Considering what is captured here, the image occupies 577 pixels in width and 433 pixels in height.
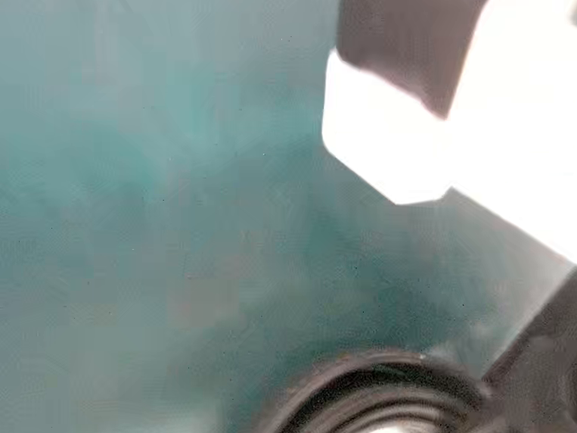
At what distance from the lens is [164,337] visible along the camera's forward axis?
177 mm

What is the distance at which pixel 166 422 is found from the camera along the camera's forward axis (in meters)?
0.172

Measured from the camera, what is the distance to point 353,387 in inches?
6.44

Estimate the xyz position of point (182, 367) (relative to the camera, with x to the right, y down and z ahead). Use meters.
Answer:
(-0.036, 0.050, 0.176)

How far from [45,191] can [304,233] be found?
9.0 centimetres

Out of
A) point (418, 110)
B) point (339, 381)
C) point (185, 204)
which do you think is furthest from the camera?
point (185, 204)

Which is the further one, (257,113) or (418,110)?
(257,113)

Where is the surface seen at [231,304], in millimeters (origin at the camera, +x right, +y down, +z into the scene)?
(-20, 30, 181)

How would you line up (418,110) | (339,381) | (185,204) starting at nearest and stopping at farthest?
(418,110), (339,381), (185,204)

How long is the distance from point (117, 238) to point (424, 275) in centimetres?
11.2

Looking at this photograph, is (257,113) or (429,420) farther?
(257,113)

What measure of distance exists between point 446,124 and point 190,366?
4.97 inches

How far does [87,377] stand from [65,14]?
0.119 m

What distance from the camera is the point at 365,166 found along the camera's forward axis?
0.096 meters

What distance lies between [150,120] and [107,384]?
88 mm

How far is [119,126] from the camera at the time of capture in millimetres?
190

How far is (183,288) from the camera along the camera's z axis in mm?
181

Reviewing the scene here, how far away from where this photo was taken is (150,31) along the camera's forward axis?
19.8cm

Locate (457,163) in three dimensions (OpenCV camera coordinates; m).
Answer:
(0.029, -0.008, 0.086)

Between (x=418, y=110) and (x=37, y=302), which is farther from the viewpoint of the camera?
(x=37, y=302)

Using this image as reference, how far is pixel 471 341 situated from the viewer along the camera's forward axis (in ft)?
0.609

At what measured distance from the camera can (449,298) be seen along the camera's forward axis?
0.618 ft
